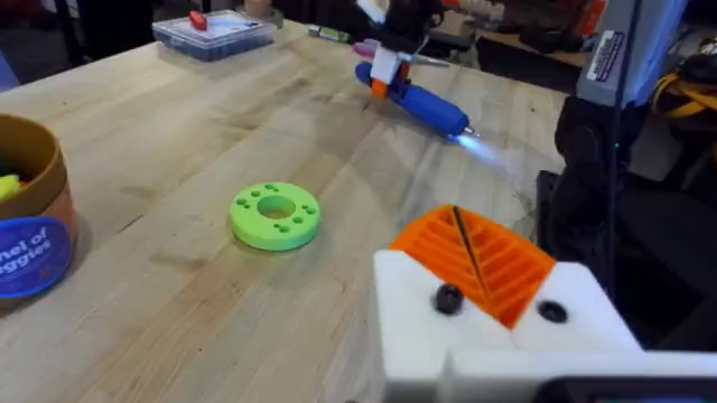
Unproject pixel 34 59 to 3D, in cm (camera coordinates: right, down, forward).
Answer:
(-191.1, -86.8, 242.6)

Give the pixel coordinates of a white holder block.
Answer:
(415, 325)

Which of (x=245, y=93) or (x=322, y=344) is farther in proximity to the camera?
(x=245, y=93)

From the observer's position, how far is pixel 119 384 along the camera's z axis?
0.883 feet

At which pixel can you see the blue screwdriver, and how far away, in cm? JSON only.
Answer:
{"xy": [417, 101], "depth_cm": 62.3}

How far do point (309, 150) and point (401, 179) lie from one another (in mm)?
127

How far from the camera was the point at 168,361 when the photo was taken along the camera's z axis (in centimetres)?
28.6

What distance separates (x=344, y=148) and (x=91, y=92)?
36.6 cm

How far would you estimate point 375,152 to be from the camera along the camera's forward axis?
55.8 cm

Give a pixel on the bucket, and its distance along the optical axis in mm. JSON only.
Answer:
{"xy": [29, 241], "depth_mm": 277}

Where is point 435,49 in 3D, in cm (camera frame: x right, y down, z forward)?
(27.9, -54.4, 142.5)

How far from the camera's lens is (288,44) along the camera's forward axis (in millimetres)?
865

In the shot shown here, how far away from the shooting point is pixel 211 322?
31.5cm

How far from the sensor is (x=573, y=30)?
2.003 metres

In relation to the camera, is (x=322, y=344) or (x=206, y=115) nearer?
(x=322, y=344)

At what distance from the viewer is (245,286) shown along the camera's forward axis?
34.8cm

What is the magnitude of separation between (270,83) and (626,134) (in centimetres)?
52.1

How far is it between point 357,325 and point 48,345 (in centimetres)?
22.1

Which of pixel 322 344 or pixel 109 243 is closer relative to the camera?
pixel 322 344

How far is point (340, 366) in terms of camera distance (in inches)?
11.93
